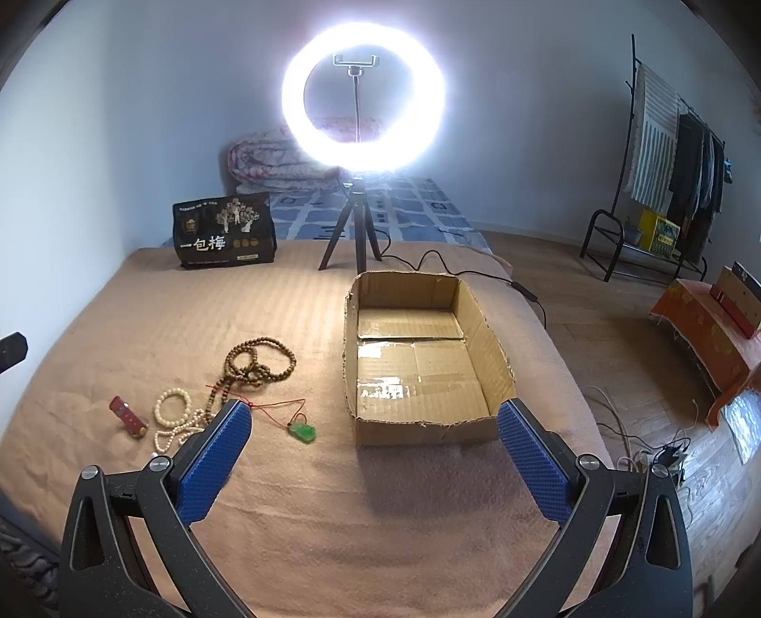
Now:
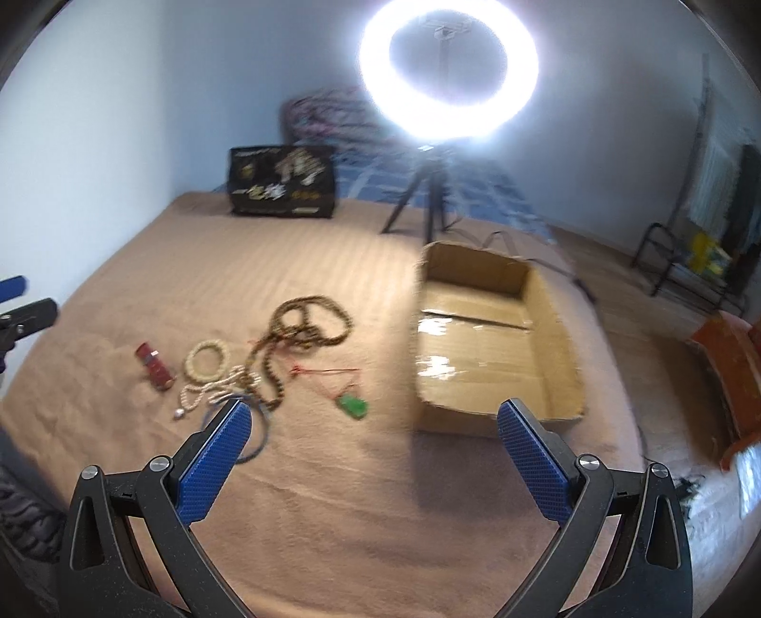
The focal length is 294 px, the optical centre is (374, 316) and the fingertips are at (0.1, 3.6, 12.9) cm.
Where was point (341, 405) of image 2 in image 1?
[292, 432]
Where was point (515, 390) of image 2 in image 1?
[454, 396]
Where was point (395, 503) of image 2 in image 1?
[352, 512]
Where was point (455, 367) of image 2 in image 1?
[395, 385]
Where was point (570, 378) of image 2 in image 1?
[504, 378]
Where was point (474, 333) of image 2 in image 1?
[411, 350]
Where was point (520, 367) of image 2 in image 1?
[457, 375]
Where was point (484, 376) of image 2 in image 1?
[423, 388]
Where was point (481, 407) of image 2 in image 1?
[420, 417]
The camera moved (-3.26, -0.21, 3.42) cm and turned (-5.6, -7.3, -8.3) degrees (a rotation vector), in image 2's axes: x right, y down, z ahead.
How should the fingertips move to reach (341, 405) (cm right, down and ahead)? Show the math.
Same point in image 1: (292, 432)
Lens distortion: too large to triangulate
Estimated depth ~ 27.6 cm
Right of the camera ~ -3.2 cm
Down from the camera ~ 8.7 cm
From the fingertips = (right, down, depth) - fingertips = (-3.2, 8.7, 27.6) - (0.1, 3.6, 12.9) = (-3.3, 5.1, 14.7) cm
If I closed now, would that point be between the fingertips? no
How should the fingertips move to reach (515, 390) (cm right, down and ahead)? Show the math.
Same point in image 1: (454, 396)
Lens distortion: too large to triangulate
Estimated depth ~ 29.0 cm
Right of the camera ~ 15.6 cm
Down from the camera ~ 8.2 cm
From the fingertips = (right, down, depth) - fingertips = (15.6, 8.2, 29.0) - (0.1, 3.6, 12.9) = (15.5, 4.6, 16.1) cm
If I closed now, would that point be between the fingertips? no
